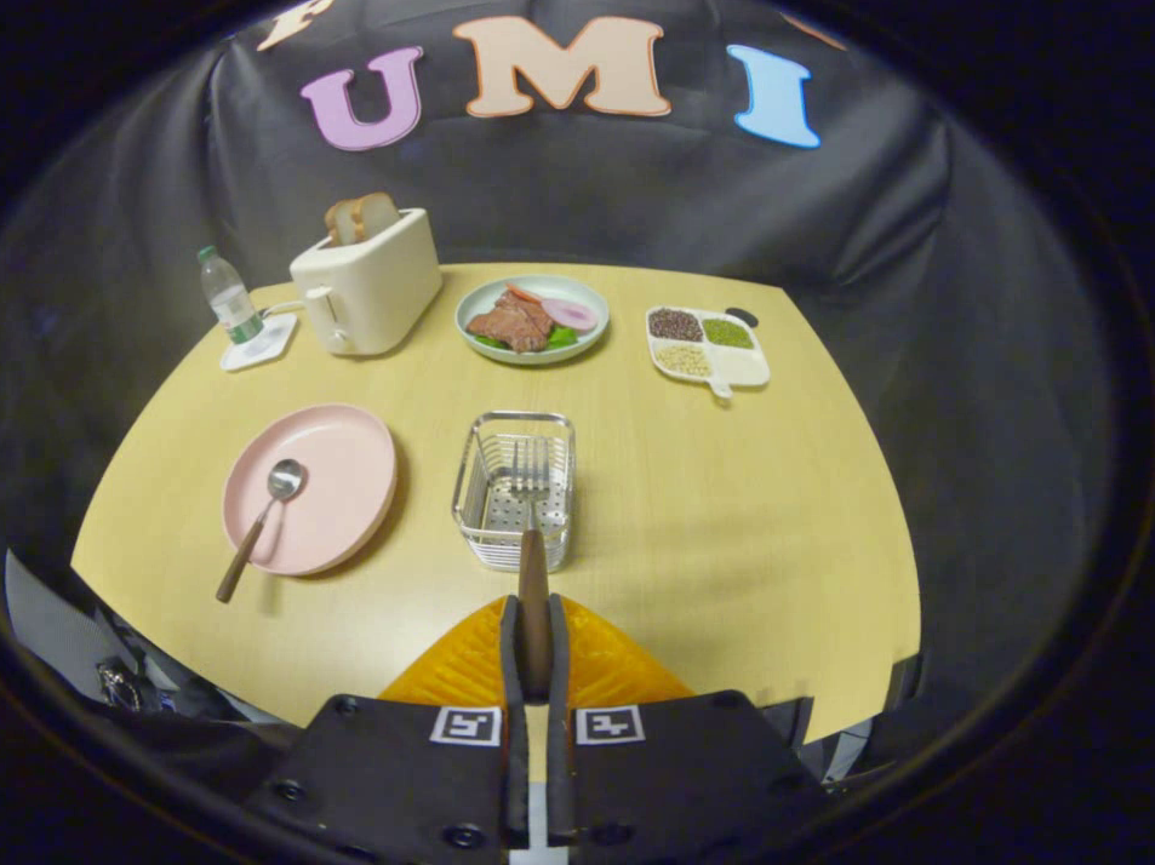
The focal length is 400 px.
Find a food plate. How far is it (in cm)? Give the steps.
Position in the image: (559, 287)
Opposite edges: (456, 320), (609, 320)
Size in pixels = 609 - 456 = 153 px
Real size ≈ 21.4 cm
Distance = focal length * real size / size in pixels = 400 * 21.4 / 153 = 55.9 cm
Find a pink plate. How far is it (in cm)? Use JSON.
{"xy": [332, 436], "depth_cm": 41.0}
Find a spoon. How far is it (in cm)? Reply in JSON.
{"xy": [284, 481], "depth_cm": 36.1}
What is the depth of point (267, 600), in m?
0.294
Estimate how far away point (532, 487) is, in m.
0.360
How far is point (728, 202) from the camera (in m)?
0.545
